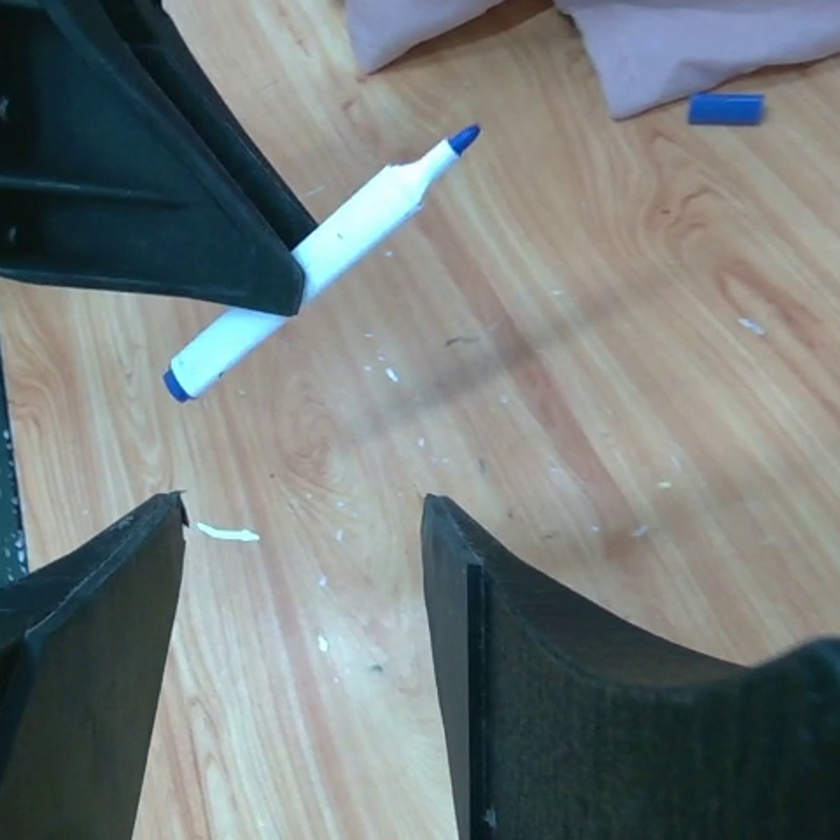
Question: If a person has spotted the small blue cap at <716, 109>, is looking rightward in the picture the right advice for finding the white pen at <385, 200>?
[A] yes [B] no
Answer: B

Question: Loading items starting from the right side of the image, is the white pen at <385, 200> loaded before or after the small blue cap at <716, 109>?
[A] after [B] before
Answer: A

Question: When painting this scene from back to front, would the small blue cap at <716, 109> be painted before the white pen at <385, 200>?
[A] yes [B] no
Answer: A

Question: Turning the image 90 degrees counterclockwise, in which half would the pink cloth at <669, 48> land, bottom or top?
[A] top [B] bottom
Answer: A

